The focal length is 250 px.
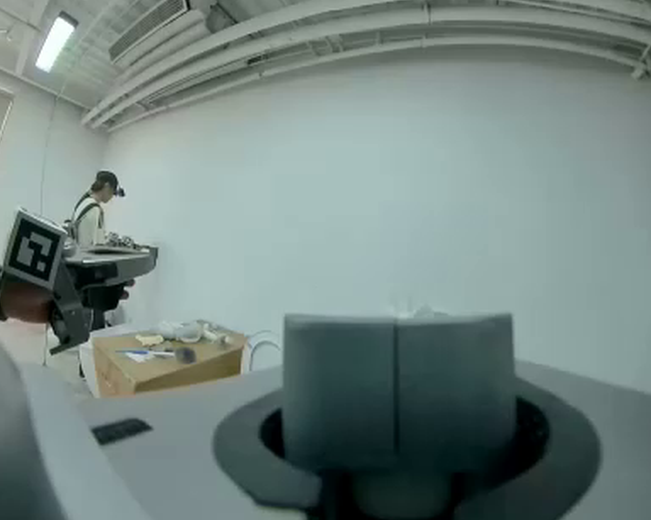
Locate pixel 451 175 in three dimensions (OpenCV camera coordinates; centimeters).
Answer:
(60.4, -41.4, 109.6)

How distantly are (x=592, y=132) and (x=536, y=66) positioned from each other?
493 millimetres

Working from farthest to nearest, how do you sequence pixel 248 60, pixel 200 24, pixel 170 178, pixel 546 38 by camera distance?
pixel 170 178 > pixel 248 60 > pixel 200 24 > pixel 546 38

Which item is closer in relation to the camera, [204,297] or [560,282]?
[560,282]

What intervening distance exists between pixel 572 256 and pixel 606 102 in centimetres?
89.2

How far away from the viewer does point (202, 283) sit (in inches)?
78.98

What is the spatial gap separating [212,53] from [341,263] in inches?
73.39

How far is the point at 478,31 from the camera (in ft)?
2.847

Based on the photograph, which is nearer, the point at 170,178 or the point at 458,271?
the point at 458,271

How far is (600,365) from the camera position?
0.744 meters

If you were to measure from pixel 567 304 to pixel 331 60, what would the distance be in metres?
1.946

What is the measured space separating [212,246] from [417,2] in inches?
79.54

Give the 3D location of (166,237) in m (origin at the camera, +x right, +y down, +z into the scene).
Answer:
(-1.439, -0.162, 2.289)

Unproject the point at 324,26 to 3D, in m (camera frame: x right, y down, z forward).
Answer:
(-0.096, -1.285, 1.120)

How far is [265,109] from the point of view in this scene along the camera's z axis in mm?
1722

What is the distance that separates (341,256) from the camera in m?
1.409

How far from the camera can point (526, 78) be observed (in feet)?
2.811

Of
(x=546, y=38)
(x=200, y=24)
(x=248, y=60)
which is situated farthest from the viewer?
(x=248, y=60)

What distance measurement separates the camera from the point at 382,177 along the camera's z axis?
4.202ft

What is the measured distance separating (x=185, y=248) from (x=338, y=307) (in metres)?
1.445

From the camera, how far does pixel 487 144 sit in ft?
3.272

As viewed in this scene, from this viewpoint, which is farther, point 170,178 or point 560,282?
point 170,178

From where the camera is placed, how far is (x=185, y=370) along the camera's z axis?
124.8 cm
